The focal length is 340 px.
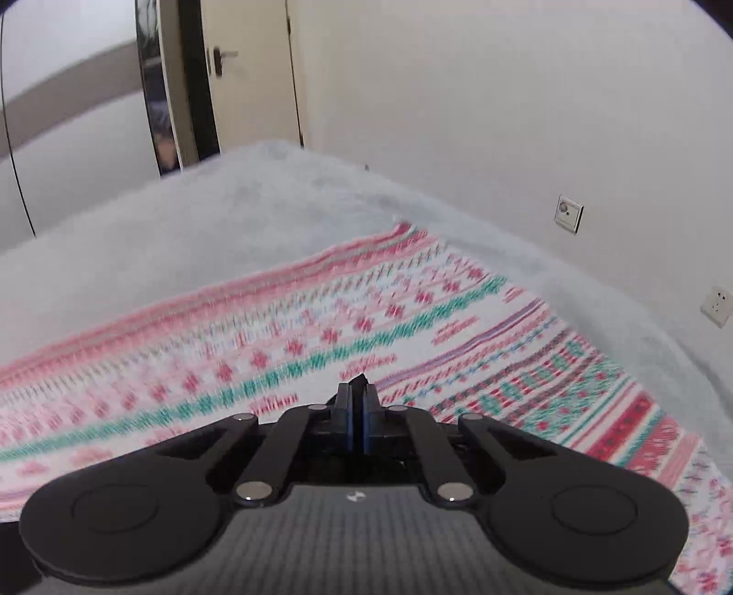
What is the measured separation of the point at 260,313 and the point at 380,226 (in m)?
0.18

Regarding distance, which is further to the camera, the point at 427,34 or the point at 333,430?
the point at 427,34

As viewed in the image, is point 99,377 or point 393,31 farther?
point 393,31

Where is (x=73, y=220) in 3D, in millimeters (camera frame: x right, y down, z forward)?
(-912, -288, 787)

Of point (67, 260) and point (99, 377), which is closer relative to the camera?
point (99, 377)

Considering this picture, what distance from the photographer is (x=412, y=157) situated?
1380mm

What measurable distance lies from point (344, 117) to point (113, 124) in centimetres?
129.9

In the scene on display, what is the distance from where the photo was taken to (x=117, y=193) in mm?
1399

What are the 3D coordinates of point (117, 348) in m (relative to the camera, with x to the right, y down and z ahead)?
(-0.225, 0.037, 0.263)

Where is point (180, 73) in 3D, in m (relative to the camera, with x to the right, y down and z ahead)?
(-0.925, -1.256, 1.291)

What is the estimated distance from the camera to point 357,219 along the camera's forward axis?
41.6cm

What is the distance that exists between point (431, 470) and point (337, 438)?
0.108ft

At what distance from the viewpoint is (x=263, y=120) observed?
72.09 inches

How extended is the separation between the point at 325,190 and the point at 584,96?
74.1cm

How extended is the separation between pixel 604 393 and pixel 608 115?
2.692 feet

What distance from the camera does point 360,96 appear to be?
151.8 centimetres

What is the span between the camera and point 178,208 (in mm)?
594

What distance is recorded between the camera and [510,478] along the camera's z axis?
5.5 centimetres

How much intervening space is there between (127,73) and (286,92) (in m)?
1.08

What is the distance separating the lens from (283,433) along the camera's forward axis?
0.260 feet

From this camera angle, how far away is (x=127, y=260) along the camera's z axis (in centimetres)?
42.5

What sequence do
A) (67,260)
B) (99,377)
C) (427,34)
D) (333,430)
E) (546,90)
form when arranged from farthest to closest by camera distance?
(427,34) → (546,90) → (67,260) → (99,377) → (333,430)

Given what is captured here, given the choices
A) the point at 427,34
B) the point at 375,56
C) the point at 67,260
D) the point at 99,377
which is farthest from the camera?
the point at 375,56
